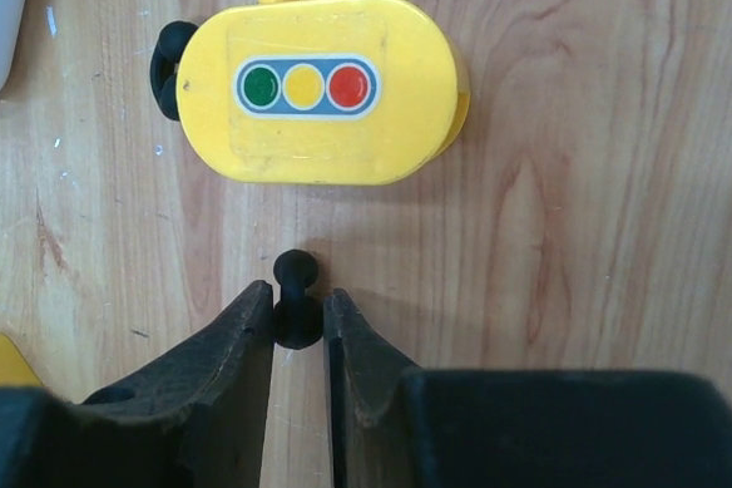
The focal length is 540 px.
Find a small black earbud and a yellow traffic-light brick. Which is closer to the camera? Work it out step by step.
Small black earbud: pixel (297, 311), depth ~ 14.7 cm
Yellow traffic-light brick: pixel (326, 92), depth ~ 11.1 cm
Compare the depths: 11.1 < 14.7
Closer: yellow traffic-light brick
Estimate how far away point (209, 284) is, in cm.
17.1
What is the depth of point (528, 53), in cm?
12.5
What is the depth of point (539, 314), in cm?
13.8
